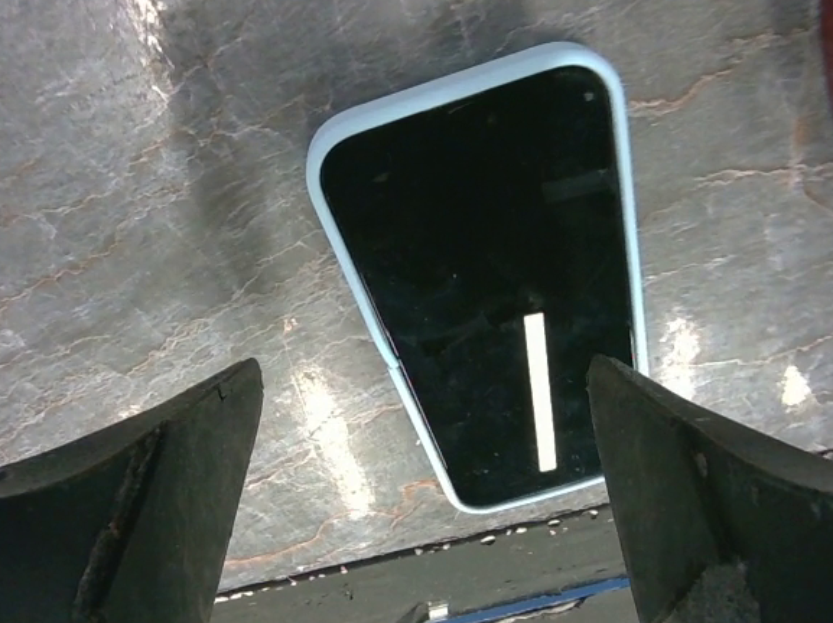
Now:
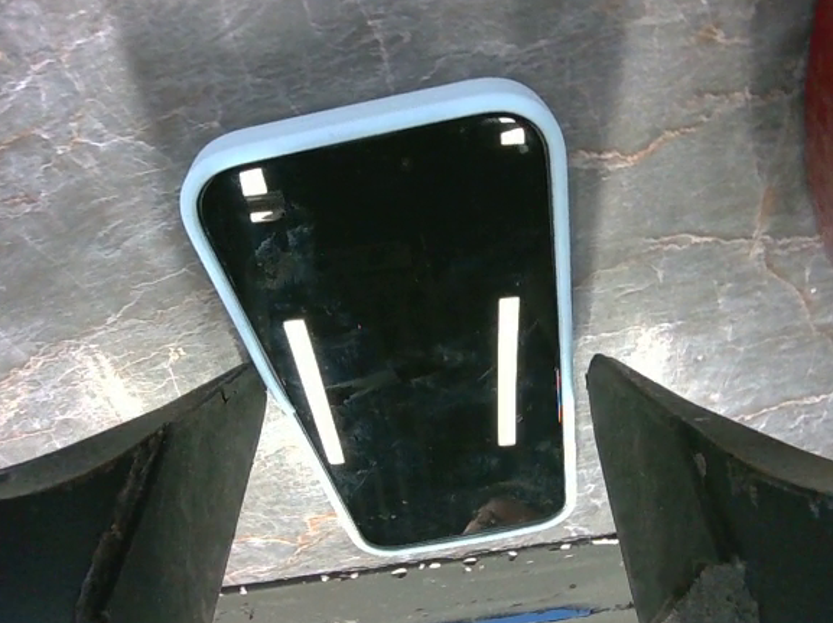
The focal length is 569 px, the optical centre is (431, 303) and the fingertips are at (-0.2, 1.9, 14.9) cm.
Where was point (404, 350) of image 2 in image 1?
[494, 295]
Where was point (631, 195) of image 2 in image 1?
[678, 137]
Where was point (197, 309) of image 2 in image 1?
[308, 279]
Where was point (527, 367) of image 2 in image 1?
[602, 301]
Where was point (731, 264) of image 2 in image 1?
[773, 195]
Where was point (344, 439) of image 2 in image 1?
[441, 391]
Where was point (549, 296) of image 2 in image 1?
[618, 232]
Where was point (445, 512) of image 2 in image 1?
[534, 462]
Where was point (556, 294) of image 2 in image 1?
[624, 232]
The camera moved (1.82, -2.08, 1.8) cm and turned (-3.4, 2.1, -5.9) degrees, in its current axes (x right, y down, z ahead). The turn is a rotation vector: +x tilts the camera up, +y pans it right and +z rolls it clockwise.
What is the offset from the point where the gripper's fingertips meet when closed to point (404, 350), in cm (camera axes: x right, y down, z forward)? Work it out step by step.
Same point in image 1: (494, 295)
Lens distortion: small
With the camera's turn undone = (494, 295) rotated by (3.4, -2.1, 5.9) degrees = (475, 267)
Shift in y = 267 − 350 = -83 px
Pixels from centre = 267 − 303 = -36 px
Depth = (focal length × move down − pixels from centre × move ahead) / shift = (569 × (-2.08) − (-36) × 1.8) / (-83) = (-1183.52 − (-64.8)) / (-83) = -1118.72 / (-83) = 13.5 cm
Right of the camera = (x − centre x) × depth / focal length = (404 − 431) × 13.5 / 569 = -0.6 cm
Down from the camera = (y − centre y) × depth / focal length = (350 − 303) × 13.5 / 569 = 1.1 cm
Offset = (right, down, depth) − fingertips = (-0.6, 1.1, 13.5) − (-0.2, 1.9, 14.9) = (-0.4, -0.8, -1.4) cm
Would the fingertips close on that exact spot? maybe
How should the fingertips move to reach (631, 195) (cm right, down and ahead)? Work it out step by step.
Same point in image 1: (678, 137)
Lens distortion: small
With the camera's turn undone = (678, 137) rotated by (3.4, -2.1, 5.9) degrees = (675, 128)
Shift in y = 128 − 195 = -67 px
Pixels from centre = 128 − 303 = -175 px
Depth = (focal length × move down − pixels from centre × move ahead) / shift = (569 × (-2.08) − (-175) × 1.8) / (-67) = (-1183.52 − (-315)) / (-67) = -868.52 / (-67) = 13.0 cm
Right of the camera = (x − centre x) × depth / focal length = (631 − 431) × 13.0 / 569 = 4.6 cm
Down from the camera = (y − centre y) × depth / focal length = (195 − 303) × 13.0 / 569 = -2.5 cm
Offset = (right, down, depth) − fingertips = (4.6, -2.5, 13.0) − (-0.2, 1.9, 14.9) = (4.8, -4.4, -1.9) cm
Would the fingertips close on that exact spot? no
